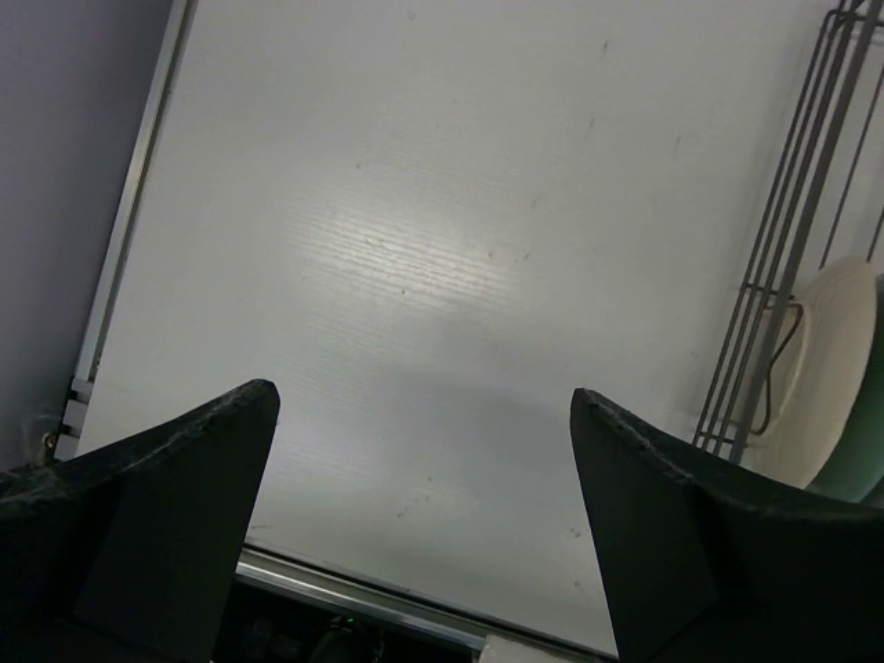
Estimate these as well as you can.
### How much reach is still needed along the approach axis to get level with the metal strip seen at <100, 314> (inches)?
Estimated 7.7 inches.

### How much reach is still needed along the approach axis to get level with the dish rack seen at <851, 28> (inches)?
Estimated 12.8 inches.

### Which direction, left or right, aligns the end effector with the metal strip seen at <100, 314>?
That's left.

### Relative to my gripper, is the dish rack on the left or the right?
Right, no doubt.

